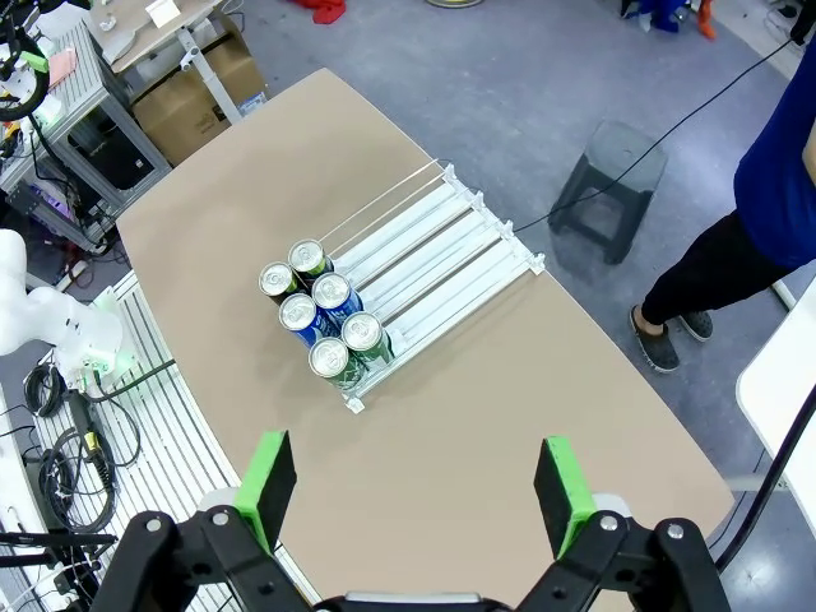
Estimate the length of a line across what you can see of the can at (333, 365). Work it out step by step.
Actual span ≈ 4.7 cm
Endpoints: (323, 376), (349, 350)
Apparent span = √((349 − 323)² + (376 − 350)²) = 37 px
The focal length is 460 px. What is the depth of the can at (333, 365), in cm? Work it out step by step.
Distance = focal length × actual span ÷ apparent span = 460 × 4.7 ÷ 37 = 58.4 cm
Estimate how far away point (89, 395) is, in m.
0.84
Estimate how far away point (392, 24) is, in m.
2.19
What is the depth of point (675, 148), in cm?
178.5
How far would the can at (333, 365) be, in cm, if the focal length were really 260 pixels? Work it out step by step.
Distance = focal length × actual span ÷ apparent span = 260 × 4.7 ÷ 37 = 33.0 cm
